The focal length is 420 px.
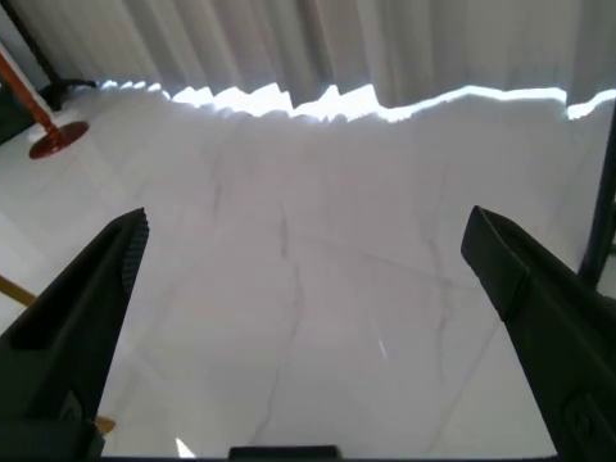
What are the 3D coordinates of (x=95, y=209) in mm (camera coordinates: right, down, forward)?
(-858, -86, 1619)

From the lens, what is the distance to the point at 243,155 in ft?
5.22

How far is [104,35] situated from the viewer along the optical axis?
238.1cm

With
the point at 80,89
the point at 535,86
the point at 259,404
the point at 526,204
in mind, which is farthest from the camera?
the point at 80,89

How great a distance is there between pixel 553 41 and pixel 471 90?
0.885ft

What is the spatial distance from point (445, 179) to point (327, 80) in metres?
0.70

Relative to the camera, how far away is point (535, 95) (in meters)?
1.37

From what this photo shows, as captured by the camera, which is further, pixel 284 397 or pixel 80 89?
pixel 80 89

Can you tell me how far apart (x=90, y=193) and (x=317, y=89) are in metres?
1.06

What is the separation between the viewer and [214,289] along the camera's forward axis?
111.6cm

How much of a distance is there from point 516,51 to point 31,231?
192.1 cm

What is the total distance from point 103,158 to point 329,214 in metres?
1.33

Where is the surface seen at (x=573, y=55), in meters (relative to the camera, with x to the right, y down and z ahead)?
(0.778, -0.517, 1.281)

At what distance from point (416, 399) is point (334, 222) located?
1.778ft

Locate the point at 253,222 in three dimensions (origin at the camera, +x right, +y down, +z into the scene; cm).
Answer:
(-16.9, -2.6, 128.6)

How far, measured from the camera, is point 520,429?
70.7 centimetres

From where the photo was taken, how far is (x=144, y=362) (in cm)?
99.3

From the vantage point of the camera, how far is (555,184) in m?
1.09

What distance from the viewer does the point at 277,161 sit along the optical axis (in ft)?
4.92

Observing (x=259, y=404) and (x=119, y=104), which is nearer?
(x=259, y=404)

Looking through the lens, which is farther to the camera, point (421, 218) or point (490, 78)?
point (490, 78)

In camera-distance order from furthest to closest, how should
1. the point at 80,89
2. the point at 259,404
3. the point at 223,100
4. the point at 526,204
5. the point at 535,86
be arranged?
the point at 80,89, the point at 223,100, the point at 535,86, the point at 526,204, the point at 259,404

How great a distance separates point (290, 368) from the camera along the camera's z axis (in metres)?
0.89
